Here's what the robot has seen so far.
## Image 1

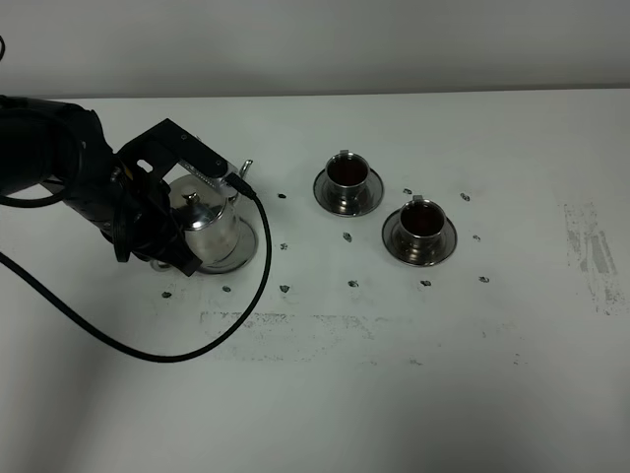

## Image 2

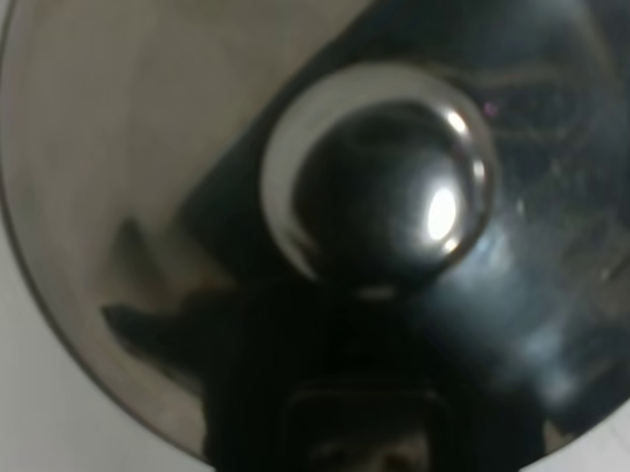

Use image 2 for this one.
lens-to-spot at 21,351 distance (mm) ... 208
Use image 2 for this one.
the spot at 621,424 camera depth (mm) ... 197
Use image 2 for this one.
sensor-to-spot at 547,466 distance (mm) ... 199
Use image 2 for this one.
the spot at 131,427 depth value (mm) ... 208
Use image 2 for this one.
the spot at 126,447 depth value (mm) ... 208
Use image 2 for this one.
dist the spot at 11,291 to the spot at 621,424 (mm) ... 155
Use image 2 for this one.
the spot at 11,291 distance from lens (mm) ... 207
